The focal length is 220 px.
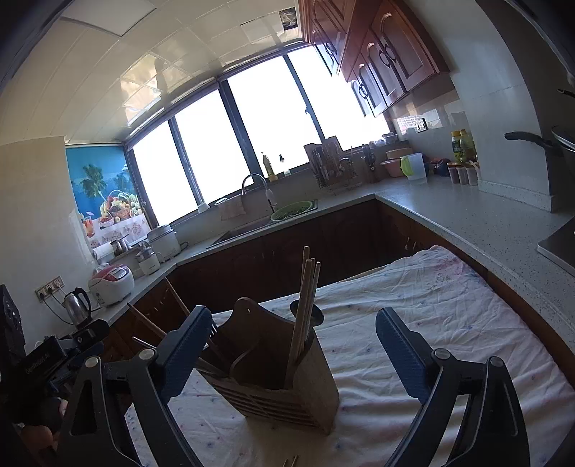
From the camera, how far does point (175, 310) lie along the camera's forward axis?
4.349 ft

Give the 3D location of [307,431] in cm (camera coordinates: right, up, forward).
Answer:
(2.1, -24.4, 21.6)

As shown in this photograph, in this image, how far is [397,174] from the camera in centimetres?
138.9

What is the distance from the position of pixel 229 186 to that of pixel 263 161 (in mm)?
490

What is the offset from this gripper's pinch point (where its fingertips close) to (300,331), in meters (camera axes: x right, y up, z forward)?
(0.006, -0.036, 0.050)

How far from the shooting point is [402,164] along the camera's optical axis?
98.0 centimetres

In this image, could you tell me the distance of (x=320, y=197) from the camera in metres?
1.692

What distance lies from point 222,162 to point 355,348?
2.036 metres

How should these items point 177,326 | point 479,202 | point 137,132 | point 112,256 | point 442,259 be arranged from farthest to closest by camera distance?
point 137,132 > point 112,256 > point 177,326 > point 479,202 > point 442,259

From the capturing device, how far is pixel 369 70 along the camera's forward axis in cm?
96.6

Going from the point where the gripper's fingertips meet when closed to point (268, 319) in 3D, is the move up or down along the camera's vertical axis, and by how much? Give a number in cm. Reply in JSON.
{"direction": "down", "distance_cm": 4.2}

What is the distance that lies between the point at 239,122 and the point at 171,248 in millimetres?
1305

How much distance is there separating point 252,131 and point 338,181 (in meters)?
0.958

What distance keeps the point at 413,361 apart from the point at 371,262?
1.328m

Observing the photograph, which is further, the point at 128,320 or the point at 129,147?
the point at 129,147

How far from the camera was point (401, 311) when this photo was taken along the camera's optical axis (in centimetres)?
36.2

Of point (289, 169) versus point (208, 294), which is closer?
point (208, 294)

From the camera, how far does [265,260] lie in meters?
1.391

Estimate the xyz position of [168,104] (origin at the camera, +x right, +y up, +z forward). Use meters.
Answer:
(-1.303, 1.504, 1.708)

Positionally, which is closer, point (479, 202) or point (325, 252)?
point (479, 202)

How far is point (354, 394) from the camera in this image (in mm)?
248

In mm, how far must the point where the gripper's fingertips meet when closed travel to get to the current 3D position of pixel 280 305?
429

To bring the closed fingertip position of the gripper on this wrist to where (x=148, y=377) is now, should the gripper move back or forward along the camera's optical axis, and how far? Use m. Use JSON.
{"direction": "back", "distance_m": 0.076}

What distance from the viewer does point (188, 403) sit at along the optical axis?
1.009 feet

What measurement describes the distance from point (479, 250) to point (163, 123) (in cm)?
266.8

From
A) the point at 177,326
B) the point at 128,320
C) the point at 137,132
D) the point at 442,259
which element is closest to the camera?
the point at 442,259

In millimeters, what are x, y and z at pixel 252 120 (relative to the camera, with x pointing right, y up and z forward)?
(-362, 1160, 1784)
